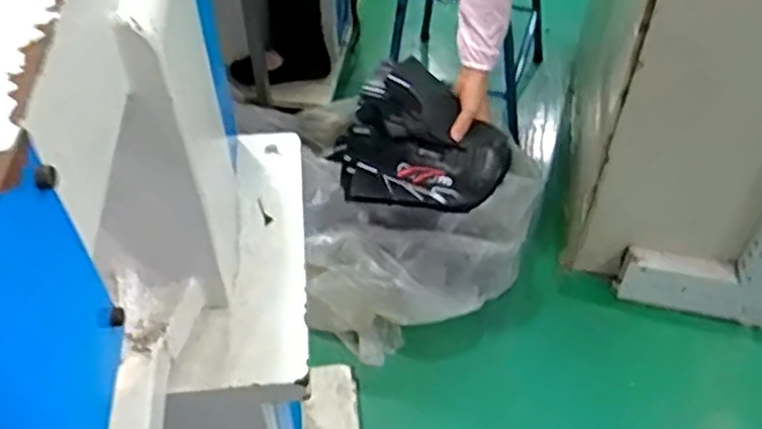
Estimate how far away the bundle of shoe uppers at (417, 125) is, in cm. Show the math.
Opposite edges: (363, 84), (492, 194)
Actual span ≈ 28.8 cm
Apparent span = √((492 - 363)² + (194 - 84)²) = 170 px
Focal length ≈ 720 px
Distance from the camera = focal length × actual span / apparent span = 720 × 28.8 / 170 = 122.0 cm
